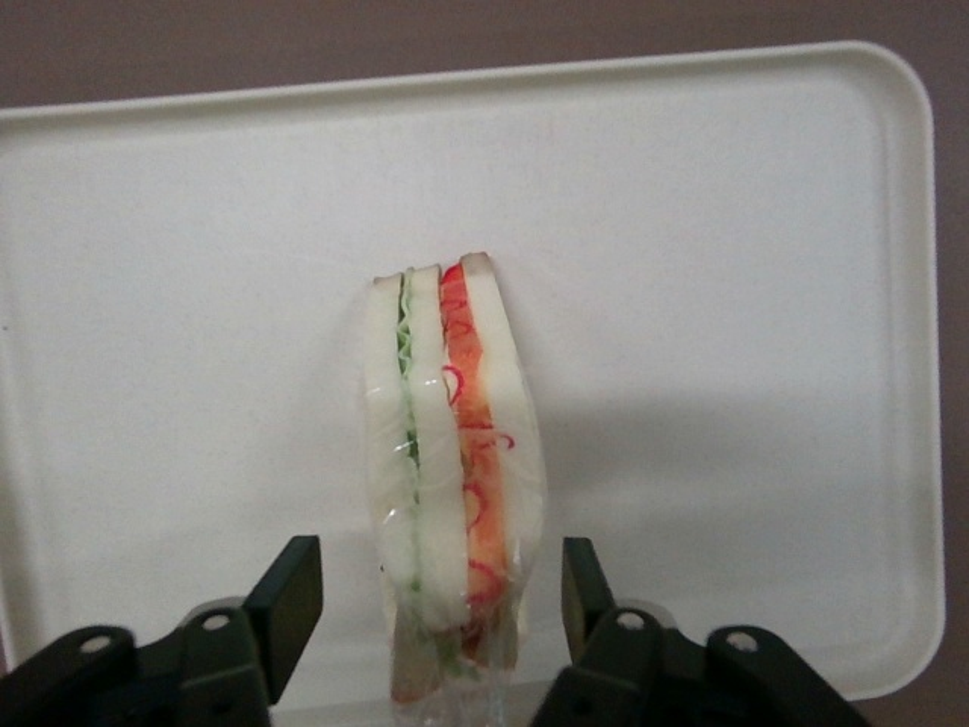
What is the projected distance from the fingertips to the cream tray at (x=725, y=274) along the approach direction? 0.09 meters
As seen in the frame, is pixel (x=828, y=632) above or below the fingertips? Below
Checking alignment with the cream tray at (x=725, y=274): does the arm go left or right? Right
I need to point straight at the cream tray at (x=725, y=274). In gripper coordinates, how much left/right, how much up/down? Right by 0.11 meters and up by 0.08 meters
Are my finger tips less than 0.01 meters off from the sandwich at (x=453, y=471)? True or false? False
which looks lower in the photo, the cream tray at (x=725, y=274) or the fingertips The fingertips
